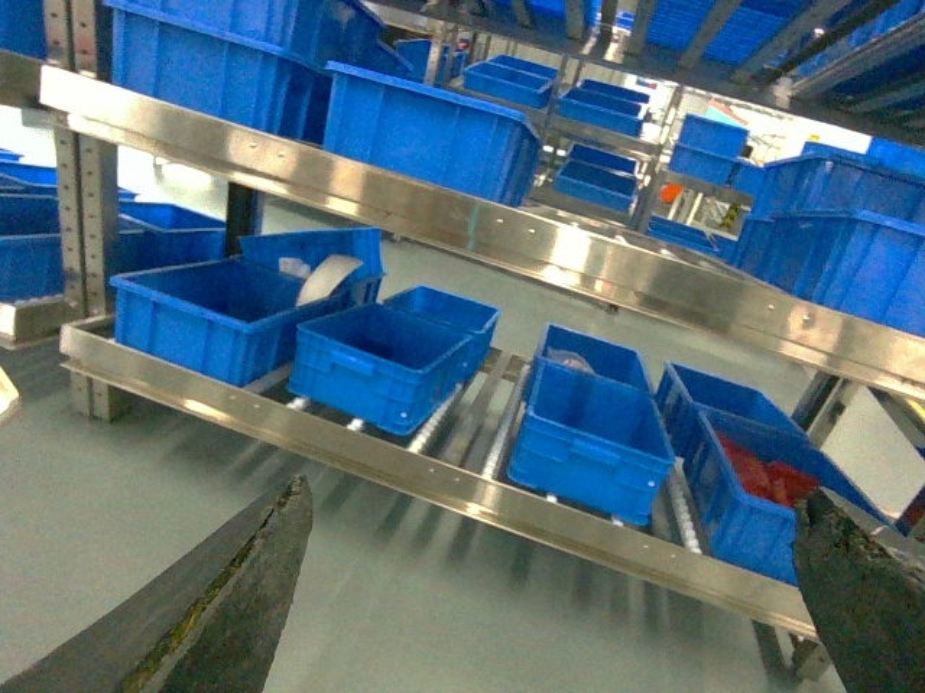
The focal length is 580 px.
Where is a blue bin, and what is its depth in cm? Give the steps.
Location: (593, 446)
Endpoints: (523, 419), (669, 468)
Size in pixels = √((669 - 523)² + (468 - 419)²) = 154 px
Real size ≈ 32.2 cm
Depth = focal length · real size / size in pixels = 580 · 32.2 / 154 = 121.3 cm
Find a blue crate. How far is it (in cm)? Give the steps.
Location: (419, 130)
Endpoints: (415, 177), (440, 89)
Size in pixels = √((440 - 415)² + (177 - 89)²) = 91 px
Real size ≈ 14.9 cm
Depth = focal length · real size / size in pixels = 580 · 14.9 / 91 = 95.0 cm
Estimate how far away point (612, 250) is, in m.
0.983
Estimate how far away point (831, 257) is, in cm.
96.1
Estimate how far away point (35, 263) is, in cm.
141.5
